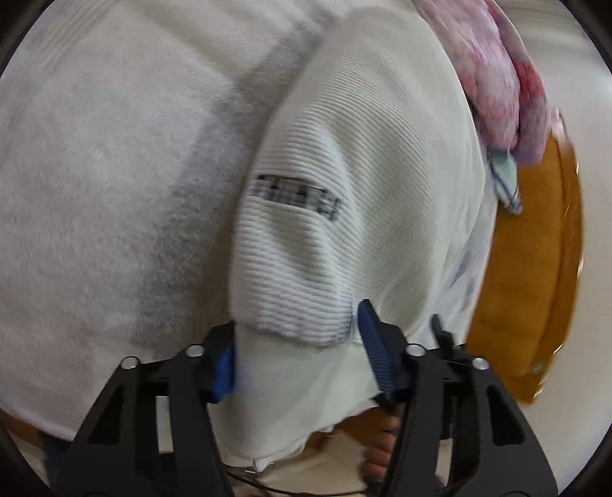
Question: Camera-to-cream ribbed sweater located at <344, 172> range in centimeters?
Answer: 10.0cm

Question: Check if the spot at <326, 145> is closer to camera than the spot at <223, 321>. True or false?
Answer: True

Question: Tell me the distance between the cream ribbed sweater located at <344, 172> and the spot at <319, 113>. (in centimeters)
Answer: 3.0cm

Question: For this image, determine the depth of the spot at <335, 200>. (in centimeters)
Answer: 9.4cm

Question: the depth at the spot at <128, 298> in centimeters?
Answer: 9.0cm

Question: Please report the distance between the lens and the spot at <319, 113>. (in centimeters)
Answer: 9.5cm

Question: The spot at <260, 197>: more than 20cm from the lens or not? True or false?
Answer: False

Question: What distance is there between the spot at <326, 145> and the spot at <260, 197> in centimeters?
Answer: 3.5cm

